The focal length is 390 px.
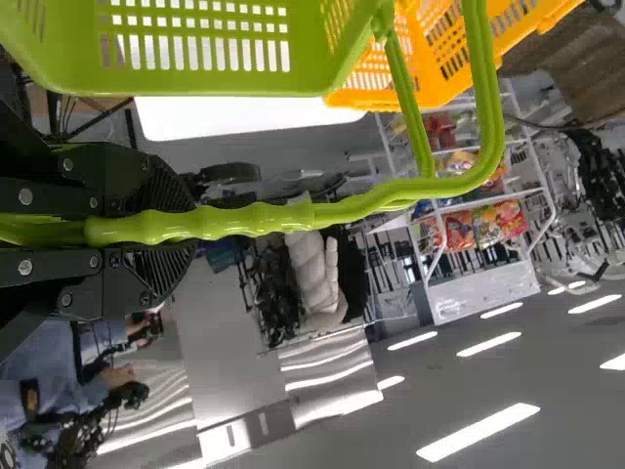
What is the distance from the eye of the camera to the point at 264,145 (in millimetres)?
2900

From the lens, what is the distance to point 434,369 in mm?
5919

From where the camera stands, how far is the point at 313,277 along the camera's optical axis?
3689 mm

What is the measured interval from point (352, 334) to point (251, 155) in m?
2.230

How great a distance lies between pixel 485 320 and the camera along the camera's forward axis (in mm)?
8259

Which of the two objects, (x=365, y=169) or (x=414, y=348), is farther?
(x=414, y=348)

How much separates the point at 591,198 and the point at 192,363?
480.2 centimetres

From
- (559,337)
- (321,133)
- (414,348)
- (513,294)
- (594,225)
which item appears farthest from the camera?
(414,348)

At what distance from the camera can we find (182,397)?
366.6 cm

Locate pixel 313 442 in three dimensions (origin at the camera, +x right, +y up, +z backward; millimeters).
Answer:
(25, -2337, -4212)

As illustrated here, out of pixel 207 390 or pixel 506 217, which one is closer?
pixel 506 217

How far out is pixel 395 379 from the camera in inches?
230.69

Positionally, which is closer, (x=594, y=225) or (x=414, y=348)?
(x=594, y=225)

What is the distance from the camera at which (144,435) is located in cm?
351.1

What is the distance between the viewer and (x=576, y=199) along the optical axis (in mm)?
3456

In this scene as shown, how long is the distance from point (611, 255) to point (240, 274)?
3497mm

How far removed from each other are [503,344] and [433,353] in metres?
1.237

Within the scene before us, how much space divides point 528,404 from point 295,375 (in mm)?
2359

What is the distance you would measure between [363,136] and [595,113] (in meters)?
1.714

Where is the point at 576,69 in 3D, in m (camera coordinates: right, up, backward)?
(1.200, 0.729, -1.719)

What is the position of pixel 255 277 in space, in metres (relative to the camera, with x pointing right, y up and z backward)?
(-0.553, -0.454, -3.779)

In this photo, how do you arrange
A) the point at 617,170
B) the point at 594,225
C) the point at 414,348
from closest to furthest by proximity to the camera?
the point at 594,225, the point at 617,170, the point at 414,348

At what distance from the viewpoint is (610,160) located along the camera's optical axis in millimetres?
3974
